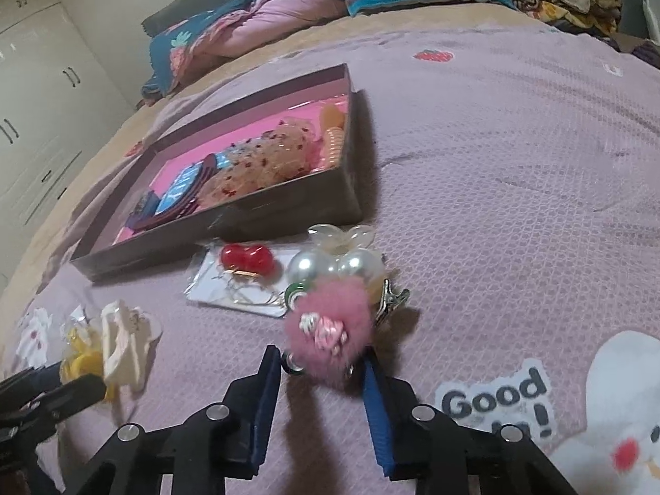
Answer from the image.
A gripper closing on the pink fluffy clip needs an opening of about 3 centimetres.
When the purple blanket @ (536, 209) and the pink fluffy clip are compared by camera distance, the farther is the purple blanket.
